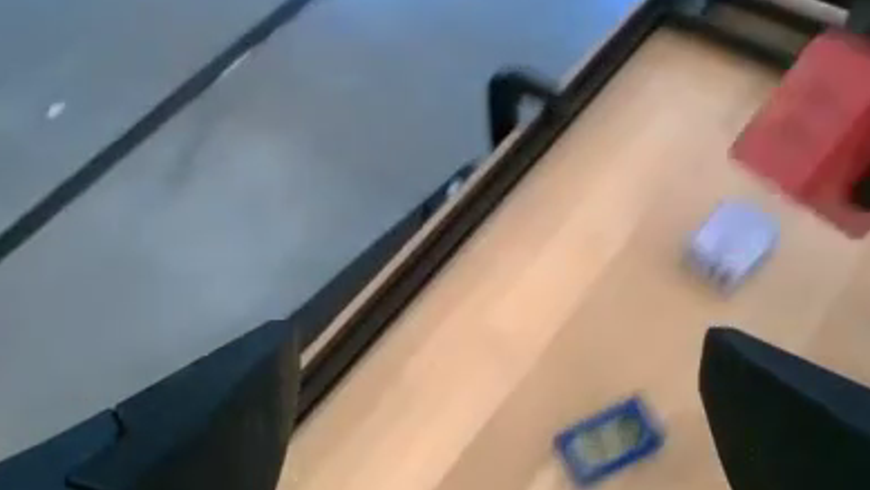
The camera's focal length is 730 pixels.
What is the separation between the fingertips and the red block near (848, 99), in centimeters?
15.6

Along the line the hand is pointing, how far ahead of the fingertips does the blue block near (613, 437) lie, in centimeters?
29.8

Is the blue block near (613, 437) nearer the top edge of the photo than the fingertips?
no

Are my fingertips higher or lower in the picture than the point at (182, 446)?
higher

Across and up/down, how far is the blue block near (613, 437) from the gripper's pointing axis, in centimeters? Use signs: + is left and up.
[-10.8, -23.1]

